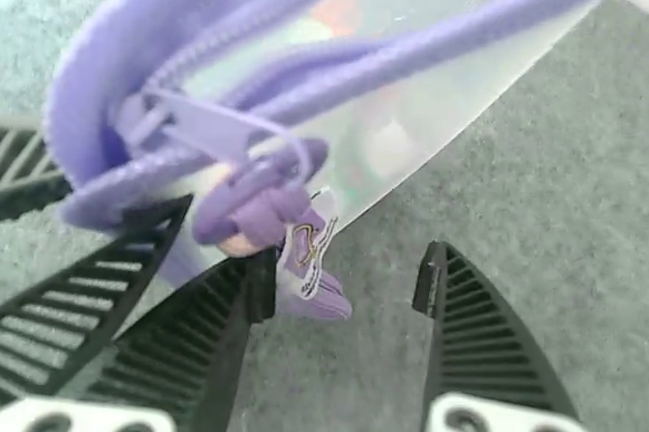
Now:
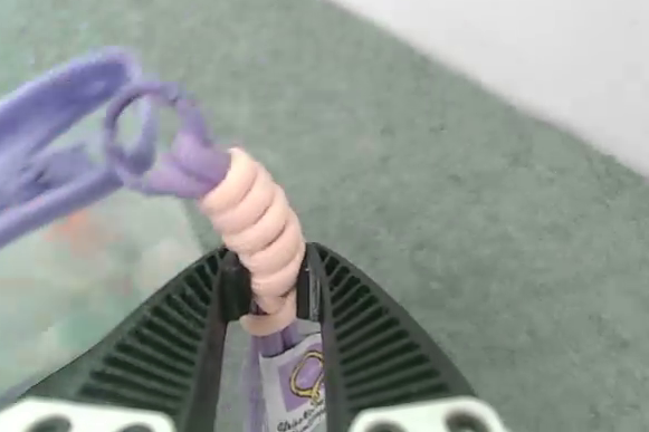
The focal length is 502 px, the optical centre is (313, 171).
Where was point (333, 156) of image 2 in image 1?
[572, 138]
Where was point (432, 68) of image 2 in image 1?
out of view
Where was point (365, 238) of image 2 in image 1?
[609, 243]
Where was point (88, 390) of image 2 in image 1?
on the gripper
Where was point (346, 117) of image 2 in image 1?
[592, 94]
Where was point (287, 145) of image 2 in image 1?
[517, 117]
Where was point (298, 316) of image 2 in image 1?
moved
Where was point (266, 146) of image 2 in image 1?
[491, 115]
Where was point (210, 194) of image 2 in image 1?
moved
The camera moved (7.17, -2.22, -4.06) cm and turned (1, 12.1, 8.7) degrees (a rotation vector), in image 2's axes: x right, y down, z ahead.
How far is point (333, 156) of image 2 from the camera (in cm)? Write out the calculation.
Match in image 1: (572, 138)
Lens distortion: small
With the camera's turn undone = (572, 138) rotated by (-1, -12.1, -8.7) degrees = (443, 121)
Shift in x = 443 - 333 = 110 px
Pixels from centre = 443 - 313 = 130 px
Depth = (focal length * move right - pixels from centre * move ahead) / shift = (502 * 7.17 - 130 * (-4.06)) / 110 = (3599.34 - (-527.8)) / 110 = 4127.14 / 110 = 37.5 cm
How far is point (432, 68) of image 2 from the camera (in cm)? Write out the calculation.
Match in image 1: out of view, so can't triangulate
Depth: about 42.7 cm
